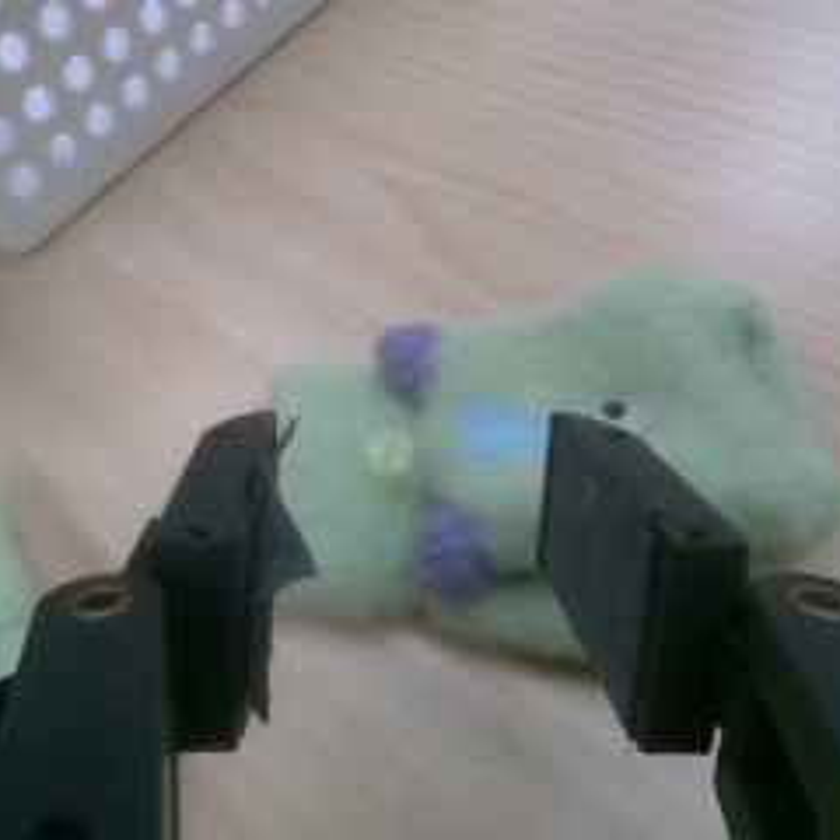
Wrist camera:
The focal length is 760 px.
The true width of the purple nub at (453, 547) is 0.5 inches.
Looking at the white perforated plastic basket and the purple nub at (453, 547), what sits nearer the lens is the purple nub.
